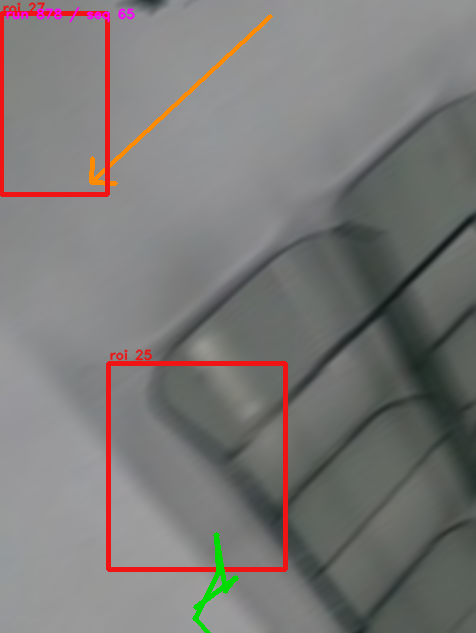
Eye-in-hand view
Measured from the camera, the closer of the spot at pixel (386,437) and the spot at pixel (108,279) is the spot at pixel (108,279).
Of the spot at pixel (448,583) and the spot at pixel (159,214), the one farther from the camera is the spot at pixel (448,583).
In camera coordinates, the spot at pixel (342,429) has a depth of 22.2 cm.
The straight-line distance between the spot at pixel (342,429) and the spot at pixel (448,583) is 6.6 cm.
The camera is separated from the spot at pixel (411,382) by 22.0 cm.
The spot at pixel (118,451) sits 18.9 cm from the camera.
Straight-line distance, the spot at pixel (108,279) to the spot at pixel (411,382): 9.2 cm.
